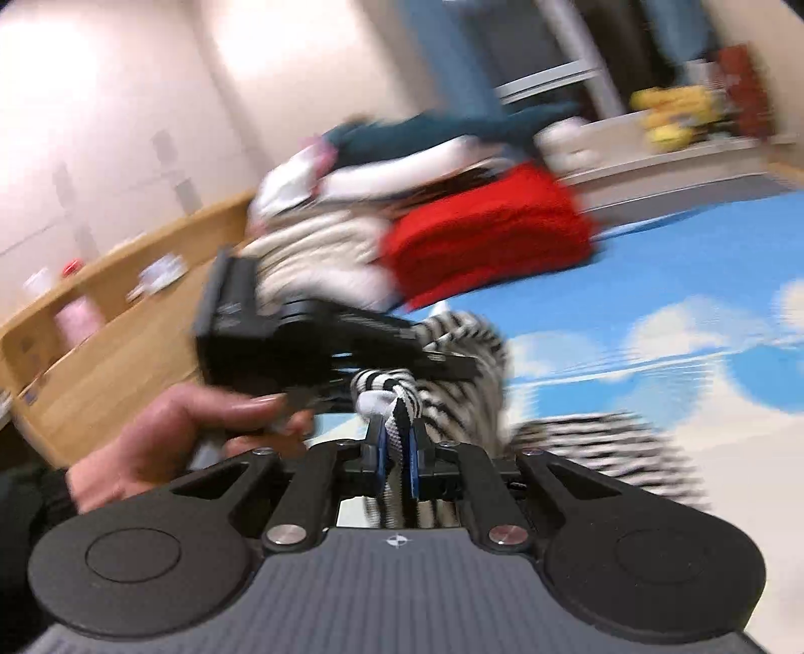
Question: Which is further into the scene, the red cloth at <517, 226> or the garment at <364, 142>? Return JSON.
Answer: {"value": "garment"}

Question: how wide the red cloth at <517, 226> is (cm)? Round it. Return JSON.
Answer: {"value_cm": 25}

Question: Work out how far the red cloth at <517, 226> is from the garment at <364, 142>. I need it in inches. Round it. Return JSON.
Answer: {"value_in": 24}

